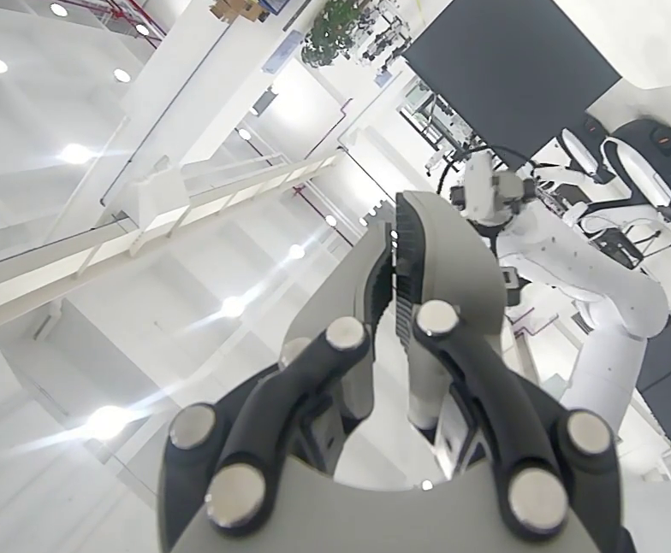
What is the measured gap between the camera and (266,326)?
540.8 centimetres

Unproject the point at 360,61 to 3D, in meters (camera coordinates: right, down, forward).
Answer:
(0.474, -3.290, 5.940)

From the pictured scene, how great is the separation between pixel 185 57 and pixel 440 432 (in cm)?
575.9

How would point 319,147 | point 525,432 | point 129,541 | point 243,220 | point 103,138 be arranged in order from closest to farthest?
point 525,432
point 129,541
point 103,138
point 243,220
point 319,147

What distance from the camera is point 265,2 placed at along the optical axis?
430.7 centimetres

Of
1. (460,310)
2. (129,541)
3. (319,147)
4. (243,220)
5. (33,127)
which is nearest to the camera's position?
(460,310)

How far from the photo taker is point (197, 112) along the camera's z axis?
202.47 inches

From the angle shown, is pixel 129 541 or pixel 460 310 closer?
pixel 460 310

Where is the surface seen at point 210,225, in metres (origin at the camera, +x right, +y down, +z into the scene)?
(-1.598, -0.691, 5.730)

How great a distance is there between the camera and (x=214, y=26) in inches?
181.52

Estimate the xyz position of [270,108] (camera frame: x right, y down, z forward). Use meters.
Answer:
(-0.986, -2.819, 6.791)

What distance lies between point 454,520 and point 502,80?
197.4 centimetres

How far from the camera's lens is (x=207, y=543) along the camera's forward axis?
64mm

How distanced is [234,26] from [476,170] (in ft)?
17.155

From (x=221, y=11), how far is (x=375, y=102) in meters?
2.786

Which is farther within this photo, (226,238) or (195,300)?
(226,238)

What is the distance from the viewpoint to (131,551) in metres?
3.356

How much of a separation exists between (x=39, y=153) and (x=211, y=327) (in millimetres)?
2712

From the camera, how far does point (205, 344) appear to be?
190.56 inches

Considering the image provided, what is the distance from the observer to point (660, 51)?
450 millimetres

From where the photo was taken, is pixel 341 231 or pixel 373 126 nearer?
pixel 373 126

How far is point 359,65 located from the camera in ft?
19.812

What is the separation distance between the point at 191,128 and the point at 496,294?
579.1cm
